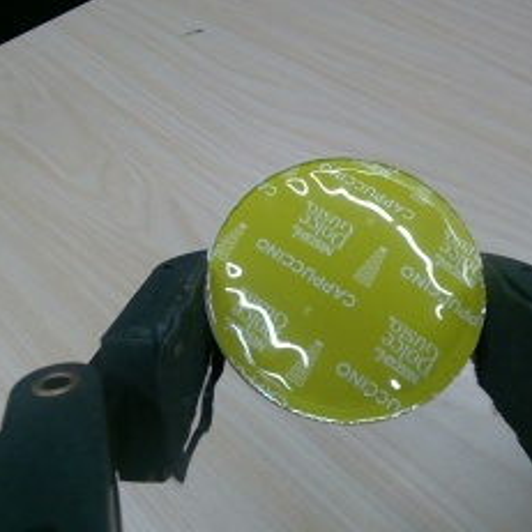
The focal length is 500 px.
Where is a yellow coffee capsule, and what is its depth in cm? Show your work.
Pixel: (348, 289)
Opposite edges: (208, 291), (484, 291)
Span in pixels = 484 − 208 = 276 px
Real span ≈ 4.9 cm
Depth = focal length × real span ÷ span in pixels = 500 × 4.9 ÷ 276 = 8.9 cm
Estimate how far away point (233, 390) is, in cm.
22.0
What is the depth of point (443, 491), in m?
0.193
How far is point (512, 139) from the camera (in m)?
0.307
